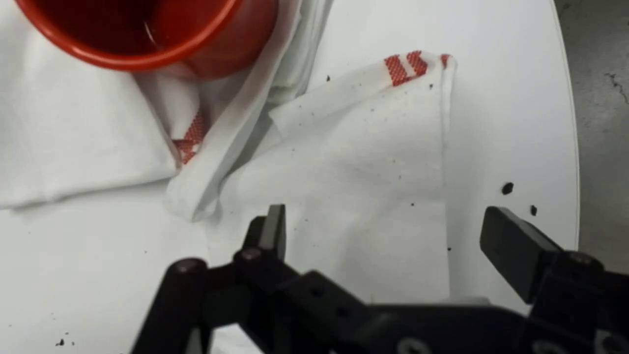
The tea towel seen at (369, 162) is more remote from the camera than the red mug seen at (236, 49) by 4 centimeters.
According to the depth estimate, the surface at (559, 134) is 20 centimeters from the camera.
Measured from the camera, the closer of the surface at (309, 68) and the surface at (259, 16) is the surface at (259, 16).
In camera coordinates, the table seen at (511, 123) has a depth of 20 centimeters.
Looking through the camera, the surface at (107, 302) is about 25 centimeters away.
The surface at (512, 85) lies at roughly 20 centimeters from the camera.
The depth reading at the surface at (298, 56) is 20 centimeters.
